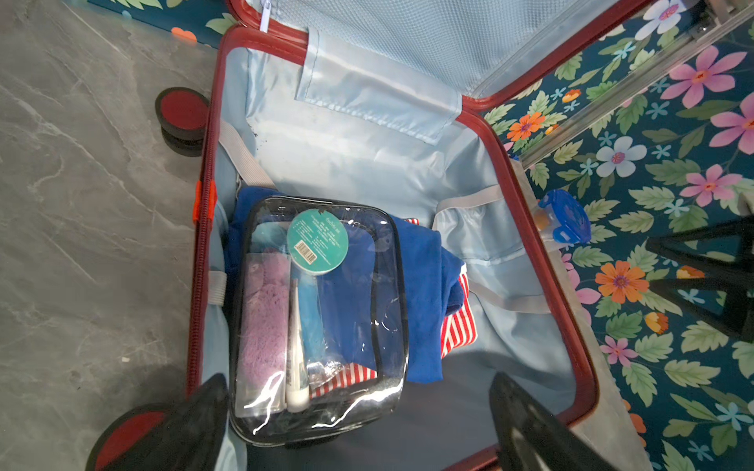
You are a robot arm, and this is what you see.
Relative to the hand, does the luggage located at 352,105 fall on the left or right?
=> Relative to the end effector, the luggage located at 352,105 falls on the left.
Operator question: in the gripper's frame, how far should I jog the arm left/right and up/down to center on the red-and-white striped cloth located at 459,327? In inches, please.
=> Aligning the claw with the red-and-white striped cloth located at 459,327 in the gripper's frame takes 4.9 in to the right and 6.1 in down.
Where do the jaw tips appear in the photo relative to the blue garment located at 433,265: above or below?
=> The jaw tips appear below the blue garment located at 433,265 in the photo.
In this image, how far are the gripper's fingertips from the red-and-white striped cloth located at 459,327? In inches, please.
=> The gap from the gripper tips to the red-and-white striped cloth located at 459,327 is around 10.7 in.
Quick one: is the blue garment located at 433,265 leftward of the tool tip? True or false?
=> false
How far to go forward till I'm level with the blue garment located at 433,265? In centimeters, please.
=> Counting only the direction the gripper points, the blue garment located at 433,265 is ahead of the jaw tips by 19.2 cm.
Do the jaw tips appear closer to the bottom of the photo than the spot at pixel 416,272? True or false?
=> True.
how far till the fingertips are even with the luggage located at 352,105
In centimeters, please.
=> Measured along the approach axis, the fingertips are short of the luggage located at 352,105 by 35.0 cm.
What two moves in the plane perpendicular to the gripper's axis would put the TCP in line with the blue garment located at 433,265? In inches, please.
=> To line the gripper up with the blue garment located at 433,265 in its own frame, it should move 3.3 in to the right and 2.9 in down.
